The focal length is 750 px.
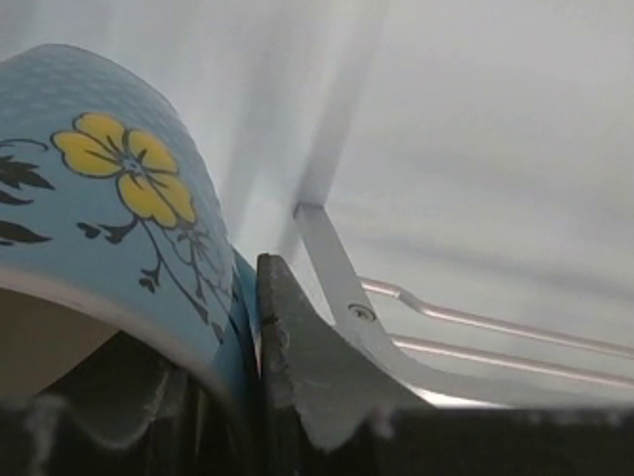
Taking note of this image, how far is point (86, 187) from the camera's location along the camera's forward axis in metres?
0.11

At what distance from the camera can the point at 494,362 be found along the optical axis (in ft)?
1.04

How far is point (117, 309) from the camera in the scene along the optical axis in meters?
0.09

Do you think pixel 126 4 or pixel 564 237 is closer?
pixel 126 4

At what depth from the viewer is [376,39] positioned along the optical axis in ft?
0.79

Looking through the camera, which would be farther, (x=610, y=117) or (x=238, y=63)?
(x=610, y=117)

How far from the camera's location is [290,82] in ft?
0.79

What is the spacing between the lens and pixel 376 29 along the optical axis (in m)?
0.24

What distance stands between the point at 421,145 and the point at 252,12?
0.251ft

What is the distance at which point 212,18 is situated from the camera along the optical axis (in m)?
0.22

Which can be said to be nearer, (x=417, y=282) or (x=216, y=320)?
(x=216, y=320)

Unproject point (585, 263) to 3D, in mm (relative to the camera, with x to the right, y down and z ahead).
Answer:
(104, 9, 303)

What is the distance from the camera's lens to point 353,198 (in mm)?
266

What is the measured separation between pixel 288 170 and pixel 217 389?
0.16m

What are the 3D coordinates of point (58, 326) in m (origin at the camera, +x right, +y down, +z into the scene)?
(-0.056, 0.019, 0.158)

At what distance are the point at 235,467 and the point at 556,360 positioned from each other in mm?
238

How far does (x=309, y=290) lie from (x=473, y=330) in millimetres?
72
